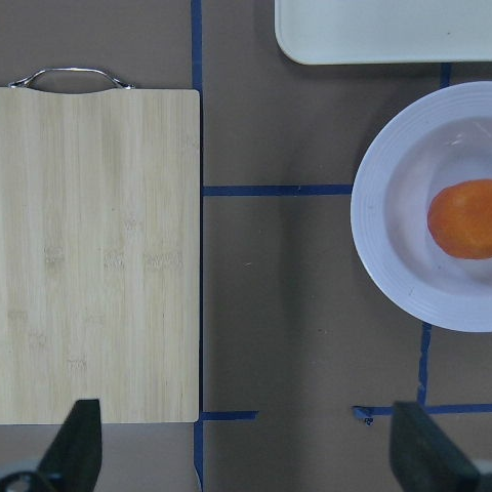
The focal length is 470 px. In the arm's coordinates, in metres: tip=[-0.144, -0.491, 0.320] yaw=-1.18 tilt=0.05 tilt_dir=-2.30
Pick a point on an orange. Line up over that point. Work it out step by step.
Orange: pixel (476, 217)
Where the gripper would land: (209, 255)
Error right in the image ≈ 0.241 m
Error up in the image ≈ 0.039 m
Image right, in the arm's axes = (cos(yaw), sin(yaw)) = (cos(-1.18), sin(-1.18)) = (0.381, -0.925)
Image up, in the arm's axes = (-sin(yaw), cos(yaw)) = (0.925, 0.381)
Move = error right × image right + error up × image up = 0.241 × (0.381, -0.925) + 0.039 × (0.925, 0.381) = (0.128, -0.208) m
Goal = tip + move = (-0.144, -0.491) + (0.128, -0.208) = (-0.016, -0.699) m
Distance to move = √(0.128² + (-0.208)²) = 0.244 m
Already lined up (within 0.02 m)? 0.244 ≥ 0.02, so no
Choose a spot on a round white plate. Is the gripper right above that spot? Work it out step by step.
Round white plate: pixel (464, 132)
Where the gripper would land: (209, 255)
Error right in the image ≈ 0.243 m
Error up in the image ≈ 0.117 m
Image right, in the arm's axes = (cos(yaw), sin(yaw)) = (cos(-1.18), sin(-1.18)) = (0.381, -0.925)
Image up, in the arm's axes = (-sin(yaw), cos(yaw)) = (0.925, 0.381)
Move = error right × image right + error up × image up = 0.243 × (0.381, -0.925) + 0.117 × (0.925, 0.381) = (0.201, -0.180) m
Goal = tip + move = (-0.144, -0.491) + (0.201, -0.180) = (0.057, -0.671) m
Distance to move = √(0.201² + (-0.180)²) = 0.270 m
Lined up (within 0.02 m)? 0.270 ≥ 0.02, so no
